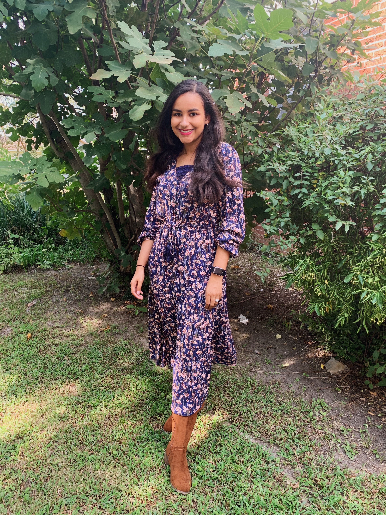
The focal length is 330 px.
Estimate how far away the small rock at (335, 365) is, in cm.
249.0
